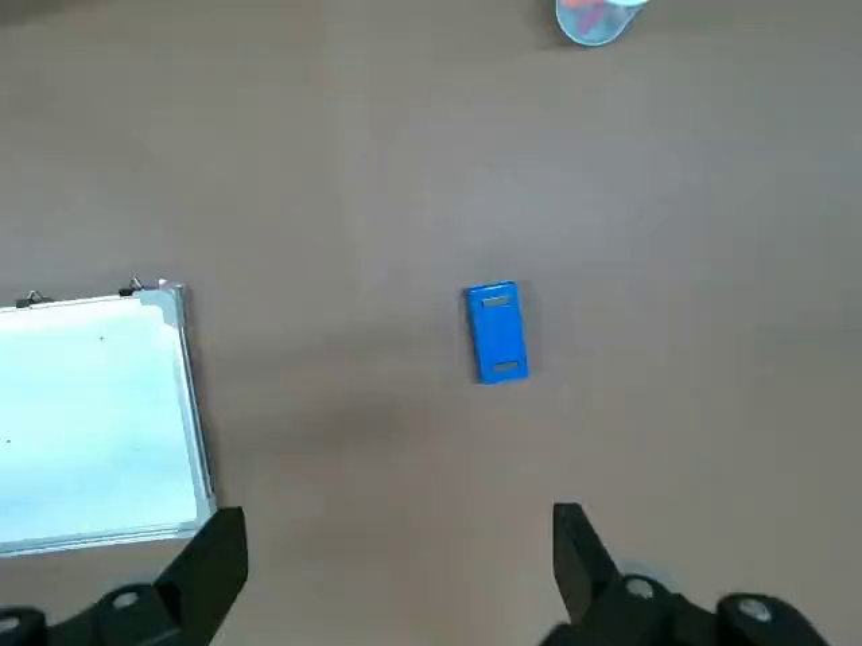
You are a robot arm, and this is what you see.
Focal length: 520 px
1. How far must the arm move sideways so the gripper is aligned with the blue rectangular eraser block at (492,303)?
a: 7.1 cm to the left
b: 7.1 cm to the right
b
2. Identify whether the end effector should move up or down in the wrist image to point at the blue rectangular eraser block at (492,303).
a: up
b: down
a
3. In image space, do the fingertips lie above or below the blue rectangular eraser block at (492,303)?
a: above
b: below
b
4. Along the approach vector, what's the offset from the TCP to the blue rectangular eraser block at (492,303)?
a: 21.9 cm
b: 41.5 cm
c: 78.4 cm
b
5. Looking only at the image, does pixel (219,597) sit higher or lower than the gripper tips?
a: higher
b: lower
b
